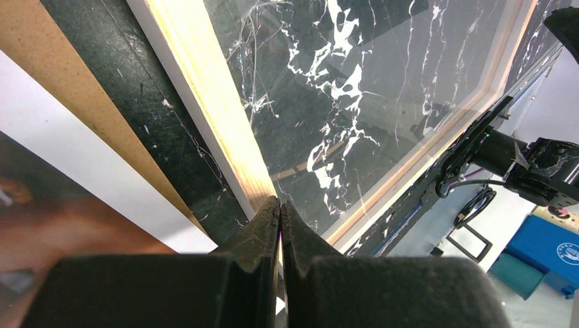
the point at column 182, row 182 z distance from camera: 5.3 inches.
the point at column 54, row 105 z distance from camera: 3.3 inches.
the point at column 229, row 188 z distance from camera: 6.2 inches.
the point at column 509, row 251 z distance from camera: 89.0 inches.
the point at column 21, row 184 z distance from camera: 3.5 inches.
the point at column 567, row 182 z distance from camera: 15.2 inches.
